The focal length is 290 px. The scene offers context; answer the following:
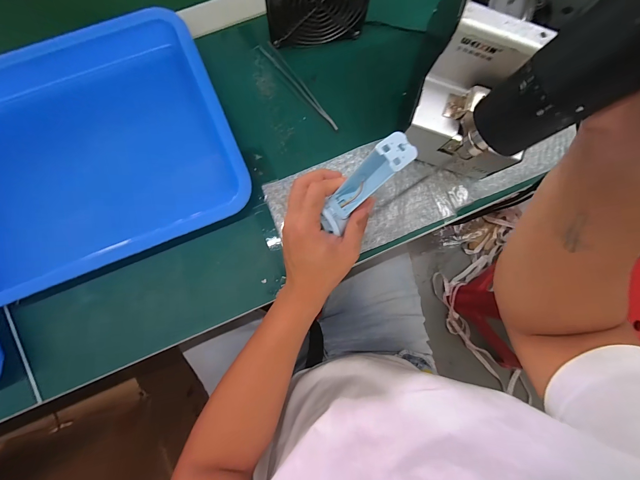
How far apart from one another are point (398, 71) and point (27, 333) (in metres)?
0.56

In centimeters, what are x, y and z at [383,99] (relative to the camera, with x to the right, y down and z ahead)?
(8.5, -18.6, 38.8)

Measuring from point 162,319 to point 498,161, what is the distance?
1.424 feet

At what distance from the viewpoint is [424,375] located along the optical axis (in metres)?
0.33

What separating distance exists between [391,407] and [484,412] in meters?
0.09

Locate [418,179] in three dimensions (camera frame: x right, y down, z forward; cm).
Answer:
(12.8, -7.7, 37.4)

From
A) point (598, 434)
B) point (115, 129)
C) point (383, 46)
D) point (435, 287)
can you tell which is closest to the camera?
point (598, 434)

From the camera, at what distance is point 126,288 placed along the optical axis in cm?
35.2

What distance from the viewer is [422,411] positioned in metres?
0.30

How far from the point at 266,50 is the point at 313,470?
18.48 inches

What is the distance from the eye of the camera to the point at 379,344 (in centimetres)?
49.3

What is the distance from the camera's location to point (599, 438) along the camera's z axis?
19.8 centimetres

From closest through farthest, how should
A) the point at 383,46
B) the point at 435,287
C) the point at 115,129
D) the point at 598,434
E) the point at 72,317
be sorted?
the point at 598,434 → the point at 72,317 → the point at 383,46 → the point at 115,129 → the point at 435,287

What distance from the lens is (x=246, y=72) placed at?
37.7 cm

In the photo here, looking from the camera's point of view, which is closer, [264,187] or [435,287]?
[264,187]

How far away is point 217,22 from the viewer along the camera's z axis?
374 mm

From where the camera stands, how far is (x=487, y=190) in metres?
0.37

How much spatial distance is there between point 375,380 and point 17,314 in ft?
1.39

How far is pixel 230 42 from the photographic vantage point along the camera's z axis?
1.245 feet

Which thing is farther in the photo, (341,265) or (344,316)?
(344,316)

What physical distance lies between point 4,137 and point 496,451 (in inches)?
25.31

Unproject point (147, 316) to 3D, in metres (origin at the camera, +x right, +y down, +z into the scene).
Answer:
(-0.205, 0.091, 0.349)

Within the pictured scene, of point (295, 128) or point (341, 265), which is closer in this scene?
point (341, 265)
